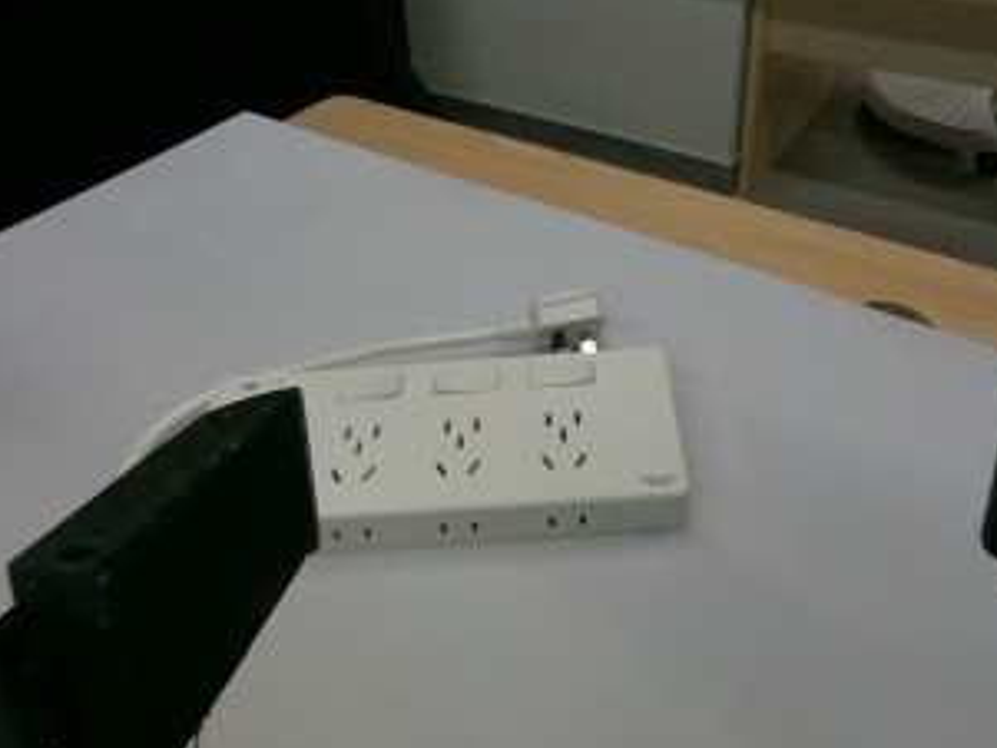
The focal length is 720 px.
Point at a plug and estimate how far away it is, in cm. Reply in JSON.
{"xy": [564, 316], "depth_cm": 34.9}
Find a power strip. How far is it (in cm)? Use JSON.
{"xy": [488, 451], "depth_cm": 29.9}
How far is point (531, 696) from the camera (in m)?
0.250
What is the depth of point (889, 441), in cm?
32.1
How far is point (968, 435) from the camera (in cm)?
32.1
